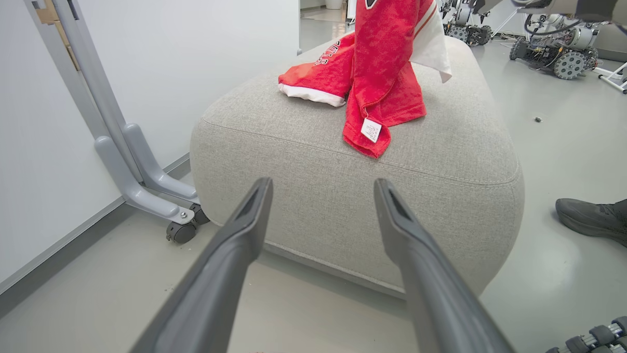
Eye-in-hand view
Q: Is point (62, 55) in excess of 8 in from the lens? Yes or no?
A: yes
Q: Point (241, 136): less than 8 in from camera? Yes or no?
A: no
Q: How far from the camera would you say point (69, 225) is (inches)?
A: Its depth is about 21.8 in.
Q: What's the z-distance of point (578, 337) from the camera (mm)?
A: Roughly 316 mm from the viewpoint.
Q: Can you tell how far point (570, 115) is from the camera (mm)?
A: About 1321 mm from the camera.
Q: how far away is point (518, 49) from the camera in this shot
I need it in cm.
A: Looks like 228.7 cm.
